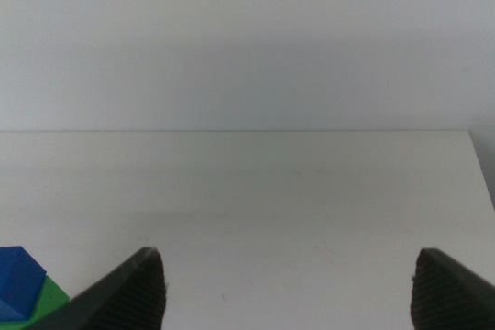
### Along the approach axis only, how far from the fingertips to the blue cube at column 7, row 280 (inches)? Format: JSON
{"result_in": 8.0}

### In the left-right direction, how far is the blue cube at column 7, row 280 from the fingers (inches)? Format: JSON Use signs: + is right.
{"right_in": -9.2}

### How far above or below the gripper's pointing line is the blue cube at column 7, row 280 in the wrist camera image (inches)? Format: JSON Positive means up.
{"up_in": -5.8}

